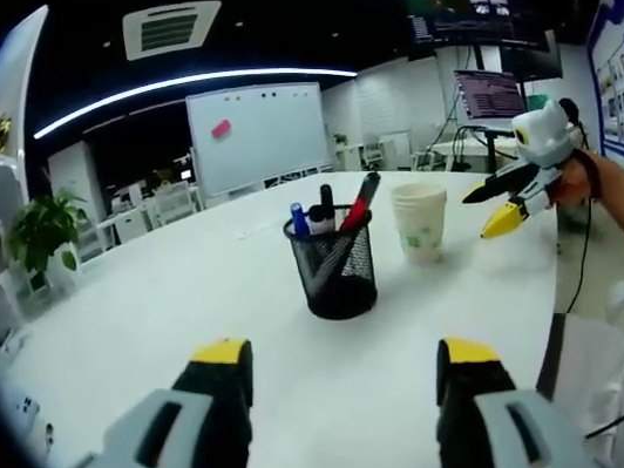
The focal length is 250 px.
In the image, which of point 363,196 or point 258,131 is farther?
point 258,131

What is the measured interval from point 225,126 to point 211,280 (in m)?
1.144

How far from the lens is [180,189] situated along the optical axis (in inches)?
116.37

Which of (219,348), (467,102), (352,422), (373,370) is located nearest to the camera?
(219,348)

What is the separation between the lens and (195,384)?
71mm

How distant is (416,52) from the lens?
3.890 metres

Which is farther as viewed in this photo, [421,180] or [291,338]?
[421,180]

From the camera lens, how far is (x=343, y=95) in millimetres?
5760

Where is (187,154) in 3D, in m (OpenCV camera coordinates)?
(-3.013, -1.817, 5.101)

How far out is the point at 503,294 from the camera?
0.197 meters

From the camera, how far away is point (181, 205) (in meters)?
2.967

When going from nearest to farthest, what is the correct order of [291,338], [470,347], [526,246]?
[470,347]
[291,338]
[526,246]

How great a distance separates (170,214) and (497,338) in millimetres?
3424

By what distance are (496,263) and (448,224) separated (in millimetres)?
155

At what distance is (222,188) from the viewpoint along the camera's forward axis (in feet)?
4.329

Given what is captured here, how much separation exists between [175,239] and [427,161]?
2.263 m

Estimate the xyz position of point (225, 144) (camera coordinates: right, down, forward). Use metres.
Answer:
(-0.500, -0.492, 1.275)

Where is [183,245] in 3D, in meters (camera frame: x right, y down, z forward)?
(-0.357, 0.035, 0.618)

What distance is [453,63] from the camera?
3445 mm

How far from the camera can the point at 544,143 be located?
17.9cm

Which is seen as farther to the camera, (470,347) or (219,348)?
(219,348)

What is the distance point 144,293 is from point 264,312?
286 millimetres

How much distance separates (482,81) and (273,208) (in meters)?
0.953
